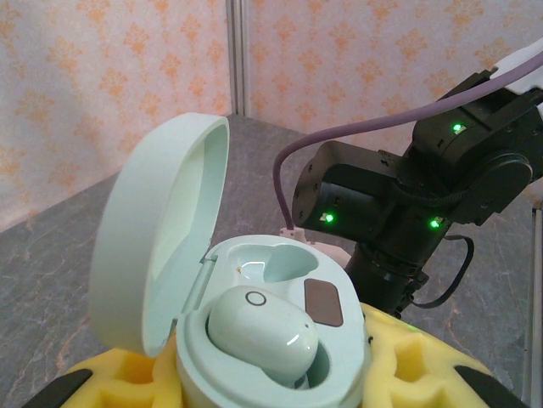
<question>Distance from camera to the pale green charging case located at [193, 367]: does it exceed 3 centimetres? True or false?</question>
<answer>true</answer>
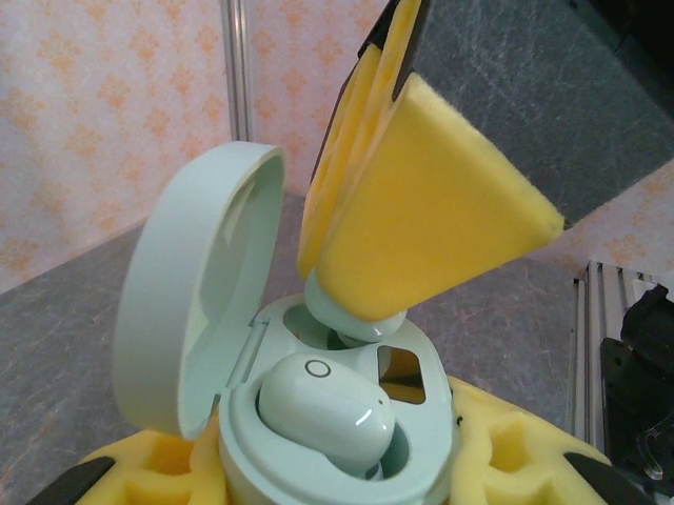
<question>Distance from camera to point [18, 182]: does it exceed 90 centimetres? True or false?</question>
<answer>false</answer>
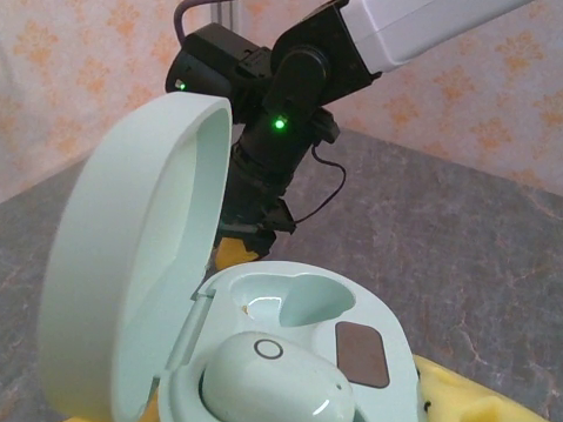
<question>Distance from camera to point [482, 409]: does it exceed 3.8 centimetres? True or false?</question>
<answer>true</answer>
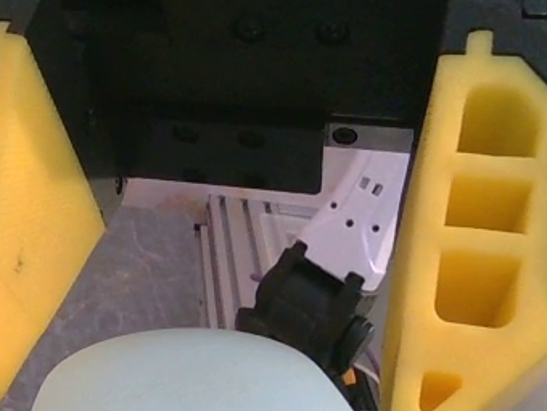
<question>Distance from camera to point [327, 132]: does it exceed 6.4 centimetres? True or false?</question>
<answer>true</answer>
